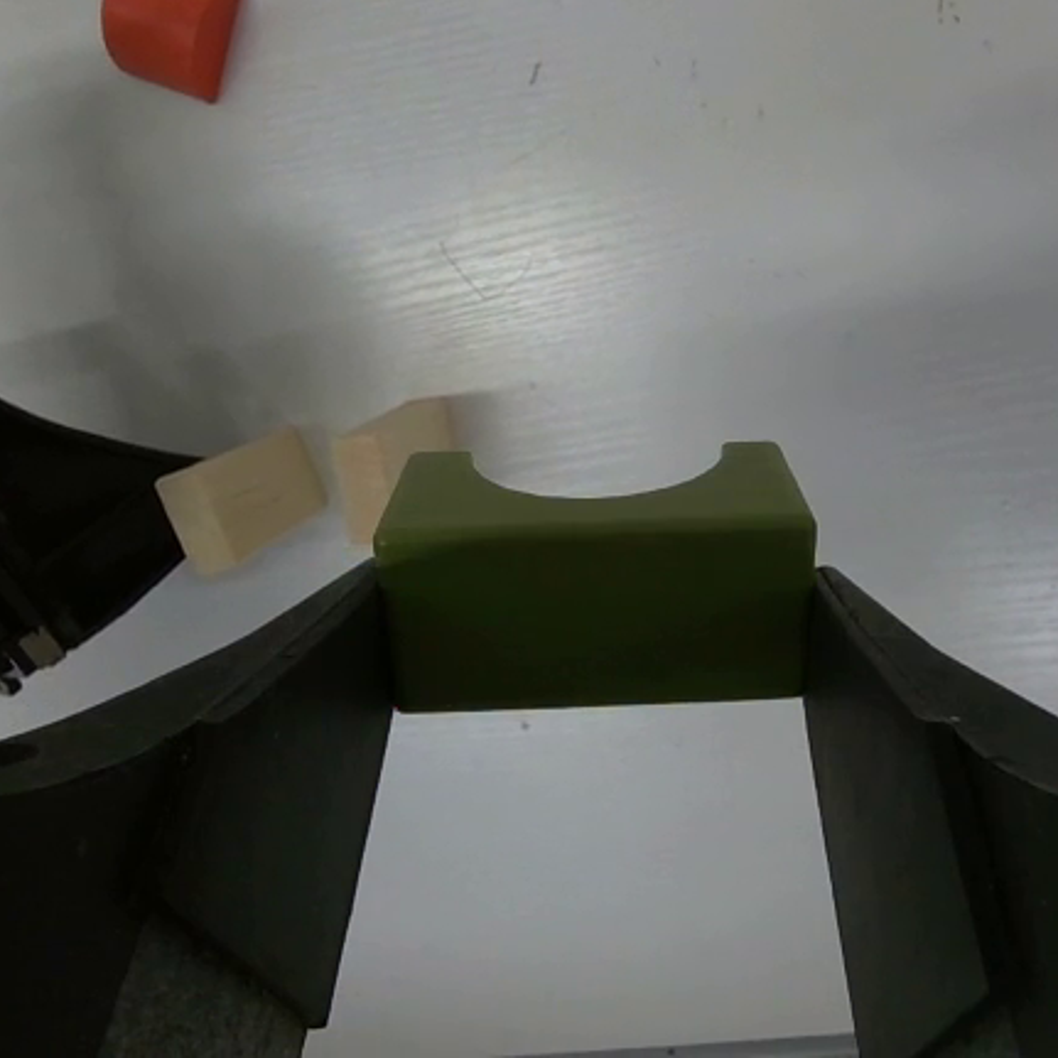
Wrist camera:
width across the pale tan wooden block at (241, 499) (m): 0.029
estimated depth of the pale tan wooden block at (241, 499) (m): 0.281
the green block at (668, 592) z distance from camera (m): 0.132
distance from the green block at (668, 592) to the pale tan wooden block at (241, 499) (m): 0.192
